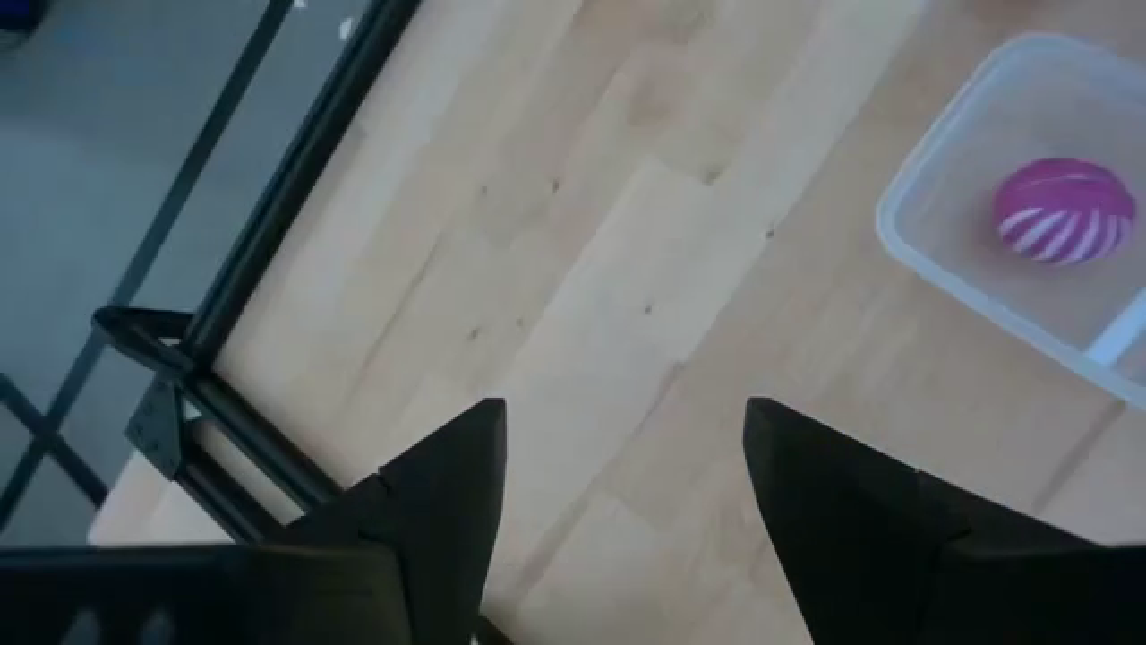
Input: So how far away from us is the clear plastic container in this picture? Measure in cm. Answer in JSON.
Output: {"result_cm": 30.5}
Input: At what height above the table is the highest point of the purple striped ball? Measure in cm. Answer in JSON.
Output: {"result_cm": 5.0}
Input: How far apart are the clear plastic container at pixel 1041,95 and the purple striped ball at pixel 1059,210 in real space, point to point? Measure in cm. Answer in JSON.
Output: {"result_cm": 8.9}
